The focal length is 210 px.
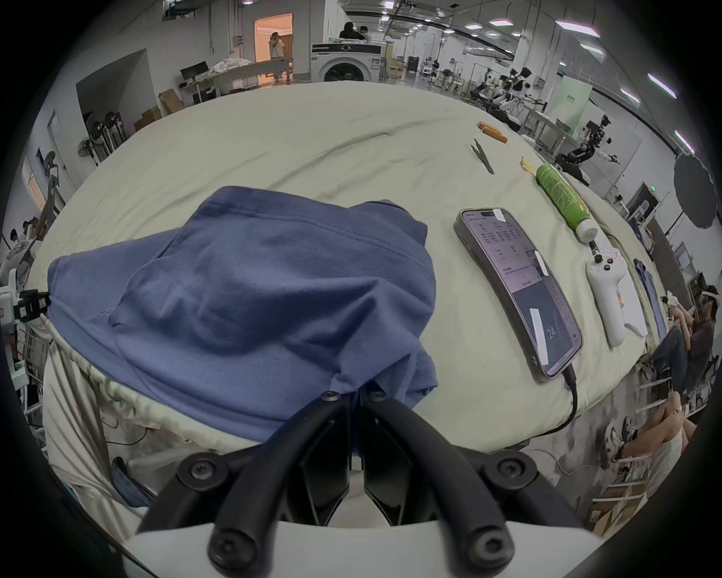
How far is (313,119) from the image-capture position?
318 millimetres

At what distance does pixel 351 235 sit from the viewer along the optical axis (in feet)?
0.64

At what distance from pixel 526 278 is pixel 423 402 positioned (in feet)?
0.45

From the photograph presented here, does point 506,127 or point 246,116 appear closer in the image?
point 246,116

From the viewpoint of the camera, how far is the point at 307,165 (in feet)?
0.74

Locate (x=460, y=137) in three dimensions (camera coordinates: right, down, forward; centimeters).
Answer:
(20.2, -30.8, 33.2)

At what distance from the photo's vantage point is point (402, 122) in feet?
1.09

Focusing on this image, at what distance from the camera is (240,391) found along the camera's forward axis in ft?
0.49

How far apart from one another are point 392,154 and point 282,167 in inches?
5.75

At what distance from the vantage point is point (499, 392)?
122 millimetres

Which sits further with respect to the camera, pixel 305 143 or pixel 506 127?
pixel 506 127

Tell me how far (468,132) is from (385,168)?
340mm

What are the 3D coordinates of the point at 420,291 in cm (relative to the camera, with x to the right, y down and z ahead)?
(5.2, 0.1, 18.2)

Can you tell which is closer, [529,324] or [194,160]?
[529,324]

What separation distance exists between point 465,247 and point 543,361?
0.395 ft

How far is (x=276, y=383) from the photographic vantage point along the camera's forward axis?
0.512 feet

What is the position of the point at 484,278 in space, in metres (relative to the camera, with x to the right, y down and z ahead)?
(0.105, -0.009, 0.164)

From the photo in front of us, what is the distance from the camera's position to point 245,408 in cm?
14.7

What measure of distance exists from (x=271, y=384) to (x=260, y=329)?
0.05m

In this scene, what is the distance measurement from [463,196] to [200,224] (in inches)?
12.26

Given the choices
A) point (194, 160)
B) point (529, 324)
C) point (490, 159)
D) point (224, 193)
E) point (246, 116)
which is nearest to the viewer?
point (529, 324)

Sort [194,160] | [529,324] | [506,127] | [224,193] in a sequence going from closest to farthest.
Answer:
1. [529,324]
2. [224,193]
3. [194,160]
4. [506,127]

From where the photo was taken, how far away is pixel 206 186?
8.06 inches
